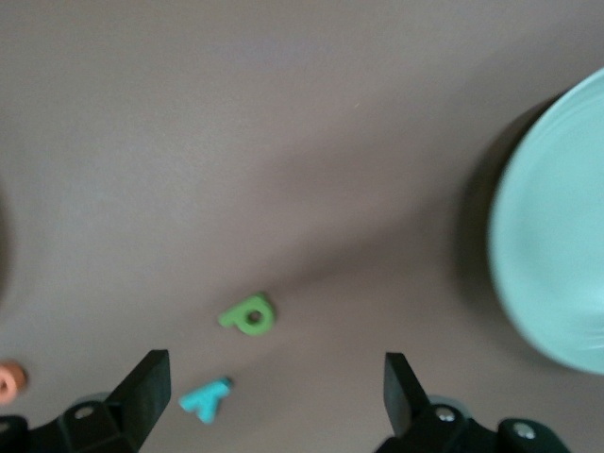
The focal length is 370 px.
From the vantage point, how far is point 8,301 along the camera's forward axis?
0.777 feet

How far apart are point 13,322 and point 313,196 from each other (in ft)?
0.705

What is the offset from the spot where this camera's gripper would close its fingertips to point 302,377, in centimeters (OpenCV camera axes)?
(0.9, 4.4, 8.9)

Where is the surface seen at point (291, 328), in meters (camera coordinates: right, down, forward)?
(-0.009, 0.068, 0.246)

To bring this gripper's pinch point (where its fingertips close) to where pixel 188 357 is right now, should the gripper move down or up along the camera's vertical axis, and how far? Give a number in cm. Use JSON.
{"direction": "down", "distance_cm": 2.8}

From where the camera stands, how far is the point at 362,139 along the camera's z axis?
22.5 cm

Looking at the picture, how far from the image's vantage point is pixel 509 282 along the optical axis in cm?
22.3

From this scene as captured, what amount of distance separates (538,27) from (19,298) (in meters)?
0.366

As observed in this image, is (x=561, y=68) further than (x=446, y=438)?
Yes

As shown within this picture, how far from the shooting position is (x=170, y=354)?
0.247 meters

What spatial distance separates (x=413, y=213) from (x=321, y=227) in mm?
60

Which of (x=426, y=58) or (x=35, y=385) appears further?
(x=35, y=385)

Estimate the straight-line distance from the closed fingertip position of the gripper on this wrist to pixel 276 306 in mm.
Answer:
80

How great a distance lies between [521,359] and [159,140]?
0.283 meters

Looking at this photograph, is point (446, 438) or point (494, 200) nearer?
point (446, 438)

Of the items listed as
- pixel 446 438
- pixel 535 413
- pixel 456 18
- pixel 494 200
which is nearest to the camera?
pixel 446 438

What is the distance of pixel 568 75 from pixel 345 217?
0.161 metres

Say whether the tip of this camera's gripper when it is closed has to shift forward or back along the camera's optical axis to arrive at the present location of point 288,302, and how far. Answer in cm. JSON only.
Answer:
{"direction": "forward", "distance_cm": 7.9}

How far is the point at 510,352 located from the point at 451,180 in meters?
0.130

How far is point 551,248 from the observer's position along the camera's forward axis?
0.770 ft

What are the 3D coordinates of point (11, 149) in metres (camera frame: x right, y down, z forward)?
(-0.178, -0.048, 0.220)

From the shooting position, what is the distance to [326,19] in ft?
0.695

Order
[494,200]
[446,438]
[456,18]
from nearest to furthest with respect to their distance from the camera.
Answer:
[446,438], [456,18], [494,200]

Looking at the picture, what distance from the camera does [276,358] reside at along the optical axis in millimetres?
250

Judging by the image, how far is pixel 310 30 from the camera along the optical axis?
0.698ft

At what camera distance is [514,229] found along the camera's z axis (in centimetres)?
22.6

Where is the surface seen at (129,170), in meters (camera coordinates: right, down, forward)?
(-0.108, -0.036, 0.224)
